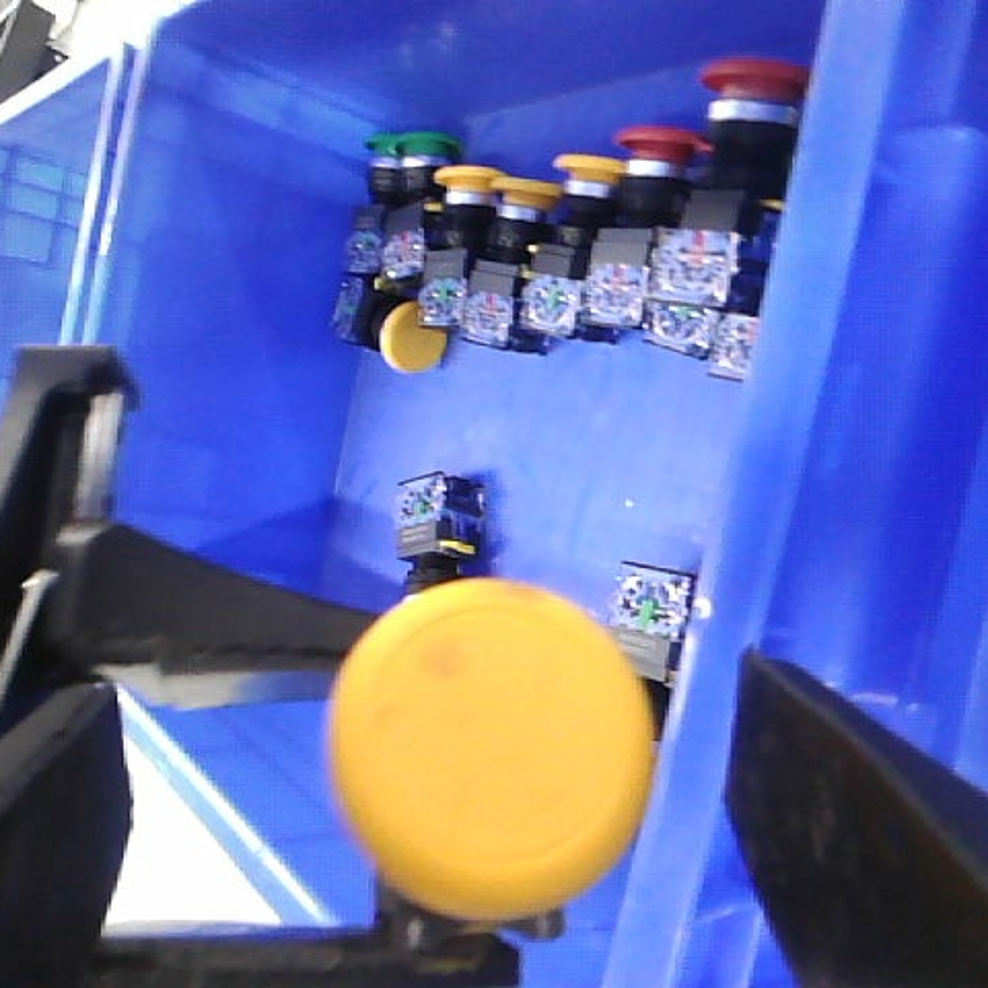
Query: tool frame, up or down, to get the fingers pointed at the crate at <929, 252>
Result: Up
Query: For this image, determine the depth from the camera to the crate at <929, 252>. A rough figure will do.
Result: 175 millimeters
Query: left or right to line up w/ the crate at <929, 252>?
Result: Right
